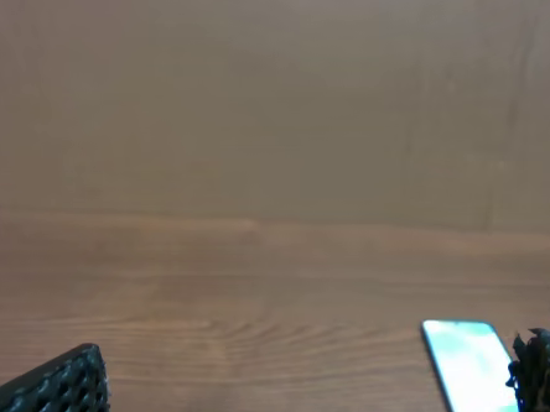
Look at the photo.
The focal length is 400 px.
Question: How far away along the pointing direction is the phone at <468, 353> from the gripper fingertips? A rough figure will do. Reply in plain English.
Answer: Depth-wise, along the approach, the phone at <468, 353> lies in front of the fingers by 9 in.

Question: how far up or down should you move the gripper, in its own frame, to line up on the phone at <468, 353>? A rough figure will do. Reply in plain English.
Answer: The gripper's vertical error to the phone at <468, 353>, expressed in its own frame, is 8 in down.

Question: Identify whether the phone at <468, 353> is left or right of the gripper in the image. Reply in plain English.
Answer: To line up with the phone at <468, 353>, the gripper must shift right.

